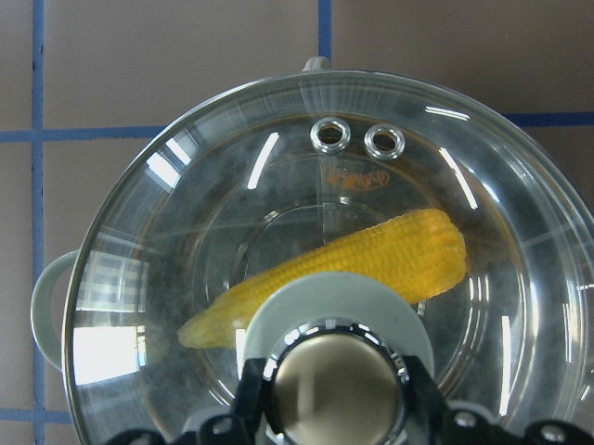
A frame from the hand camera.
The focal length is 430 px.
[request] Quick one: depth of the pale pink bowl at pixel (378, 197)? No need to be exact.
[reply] I can't find the pale pink bowl in this picture.
[request] What distance separates the corn at pixel (371, 265) from the camera? No need to be exact.
[reply] 24 cm
